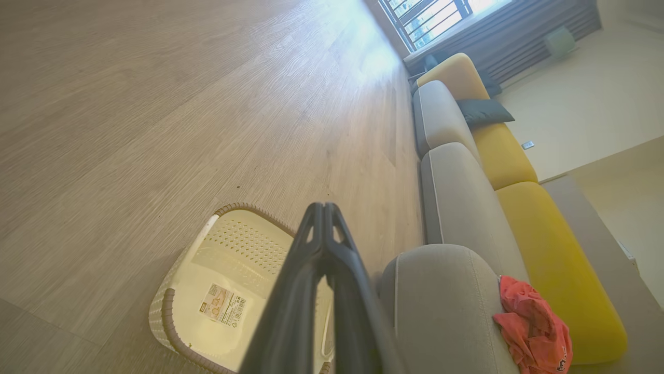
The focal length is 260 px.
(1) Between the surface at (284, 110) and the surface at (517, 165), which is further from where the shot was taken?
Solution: surface at (517, 165)
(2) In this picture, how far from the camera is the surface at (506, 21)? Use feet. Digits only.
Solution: 11
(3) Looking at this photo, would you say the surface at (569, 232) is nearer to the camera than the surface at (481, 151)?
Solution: yes
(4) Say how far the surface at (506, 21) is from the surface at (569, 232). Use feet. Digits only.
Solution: 10
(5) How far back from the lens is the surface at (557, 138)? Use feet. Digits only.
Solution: 8
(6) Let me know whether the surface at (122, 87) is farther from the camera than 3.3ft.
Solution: no
